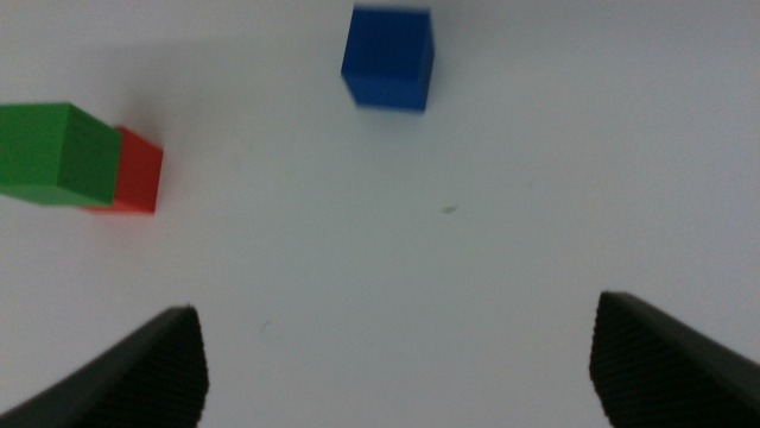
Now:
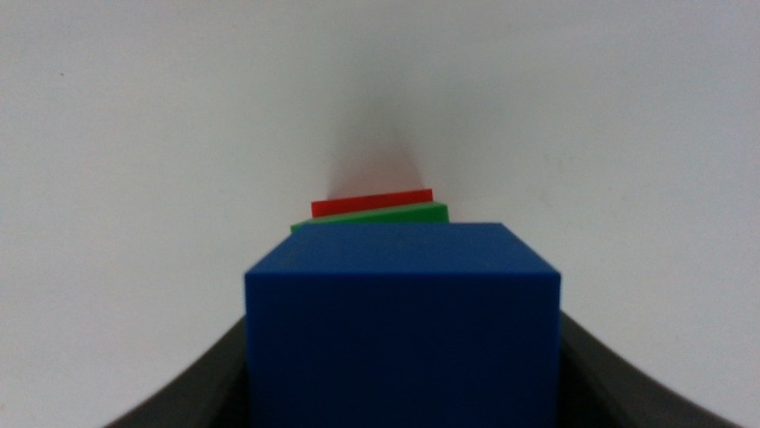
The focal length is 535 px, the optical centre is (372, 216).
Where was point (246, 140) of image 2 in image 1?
[104, 102]
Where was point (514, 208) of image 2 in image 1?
[249, 166]
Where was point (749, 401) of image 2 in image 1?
[379, 330]
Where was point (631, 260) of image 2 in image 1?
[316, 213]
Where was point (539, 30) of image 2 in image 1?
[297, 60]
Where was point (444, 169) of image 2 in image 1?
[212, 135]
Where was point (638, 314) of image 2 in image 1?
[312, 250]
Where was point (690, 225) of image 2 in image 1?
[362, 196]
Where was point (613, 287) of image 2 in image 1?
[299, 228]
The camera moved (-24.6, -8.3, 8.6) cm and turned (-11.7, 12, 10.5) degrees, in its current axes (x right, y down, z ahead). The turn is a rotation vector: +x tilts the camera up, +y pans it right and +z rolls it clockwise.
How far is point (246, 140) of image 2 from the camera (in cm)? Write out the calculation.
Same point in image 1: (104, 102)
Lens distortion: small
Corrected for the turn = (104, 102) rotated by (11.7, -12, -10.5) degrees = (-112, 29)
Shift in x = -112 - 246 = -358 px
Pixels from centre = -112 - 372 = -484 px
Depth = (focal length · move right - pixels from centre · move ahead) / shift = (535 · (-24.6) - (-484) · 8.6) / (-358) = (-13161 - (-4162.4)) / (-358) = -8998.6 / (-358) = 25.1 cm
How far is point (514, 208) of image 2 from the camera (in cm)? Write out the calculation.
Same point in image 1: (249, 166)
Lens distortion: small
Corrected for the turn = (249, 166) rotated by (11.7, -12, -10.5) degrees = (97, 81)
Shift in x = 97 - 514 = -417 px
Pixels from centre = 97 - 372 = -275 px
Depth = (focal length · move right - pixels from centre · move ahead) / shift = (535 · (-24.6) - (-275) · 8.6) / (-417) = (-13161 - (-2365)) / (-417) = -10796 / (-417) = 25.9 cm
